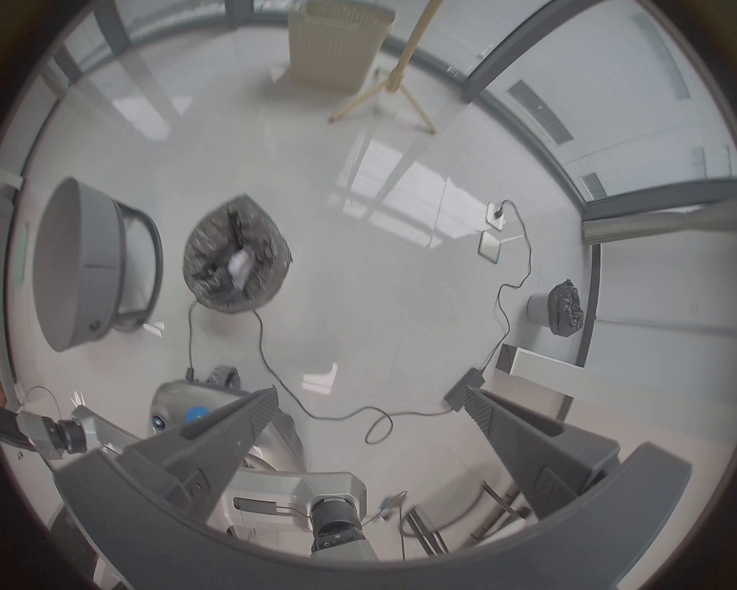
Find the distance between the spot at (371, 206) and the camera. 69.2 cm.
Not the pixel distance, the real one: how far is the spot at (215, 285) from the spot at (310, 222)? 36.7 cm.
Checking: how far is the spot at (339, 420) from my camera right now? 70.2 cm.
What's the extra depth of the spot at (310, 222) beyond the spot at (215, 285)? 23.3 cm.
